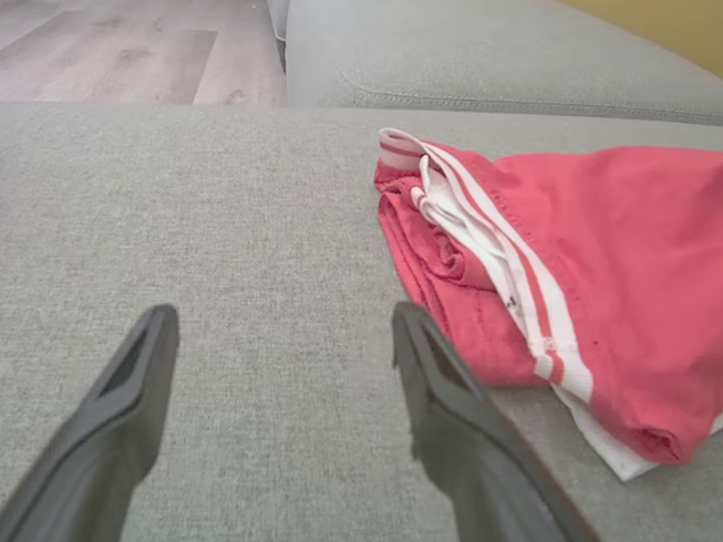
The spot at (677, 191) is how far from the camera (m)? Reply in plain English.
It's 0.243 m away.
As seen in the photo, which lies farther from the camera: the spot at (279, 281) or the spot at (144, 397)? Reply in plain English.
The spot at (279, 281) is farther.
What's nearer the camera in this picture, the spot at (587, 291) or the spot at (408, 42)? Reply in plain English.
The spot at (587, 291) is closer to the camera.
